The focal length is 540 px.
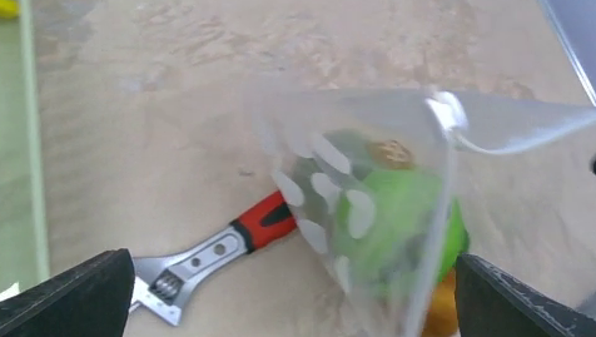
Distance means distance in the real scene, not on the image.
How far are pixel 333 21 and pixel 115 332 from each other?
435mm

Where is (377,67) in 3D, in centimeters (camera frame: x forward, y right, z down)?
(52.7, 7.8, -9.9)

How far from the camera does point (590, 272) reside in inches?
21.86

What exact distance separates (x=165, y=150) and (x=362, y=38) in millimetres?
226

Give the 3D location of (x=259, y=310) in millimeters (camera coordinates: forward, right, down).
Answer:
(421, -29, 110)

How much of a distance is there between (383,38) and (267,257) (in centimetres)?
25.2

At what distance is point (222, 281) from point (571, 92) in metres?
0.466

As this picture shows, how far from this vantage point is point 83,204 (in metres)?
0.397

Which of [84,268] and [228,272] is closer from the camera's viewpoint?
[84,268]

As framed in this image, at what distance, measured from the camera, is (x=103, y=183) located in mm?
406

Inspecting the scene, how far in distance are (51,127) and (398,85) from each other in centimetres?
31.2

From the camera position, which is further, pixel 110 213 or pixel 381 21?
pixel 381 21

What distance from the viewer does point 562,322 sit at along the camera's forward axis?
9.2 cm

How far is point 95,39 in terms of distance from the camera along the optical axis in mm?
434

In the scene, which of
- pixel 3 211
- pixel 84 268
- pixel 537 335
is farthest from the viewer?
pixel 3 211

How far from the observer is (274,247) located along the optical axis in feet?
1.441

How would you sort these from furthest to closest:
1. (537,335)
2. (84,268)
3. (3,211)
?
(3,211) > (84,268) > (537,335)

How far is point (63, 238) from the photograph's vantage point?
386mm

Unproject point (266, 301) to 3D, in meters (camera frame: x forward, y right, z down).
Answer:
(0.425, -0.025, 0.104)

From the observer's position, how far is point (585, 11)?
0.661m

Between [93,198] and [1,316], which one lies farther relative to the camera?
[93,198]

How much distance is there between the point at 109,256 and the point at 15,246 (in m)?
0.279

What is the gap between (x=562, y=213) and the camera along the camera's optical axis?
56.4cm
